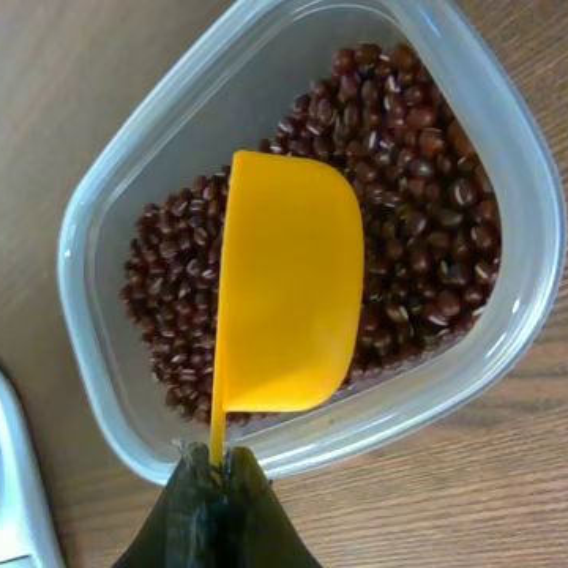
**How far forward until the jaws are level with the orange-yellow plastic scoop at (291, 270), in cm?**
2.1

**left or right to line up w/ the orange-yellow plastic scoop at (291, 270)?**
right

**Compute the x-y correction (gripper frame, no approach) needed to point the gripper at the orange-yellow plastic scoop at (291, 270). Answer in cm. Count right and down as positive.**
1.3, -3.1

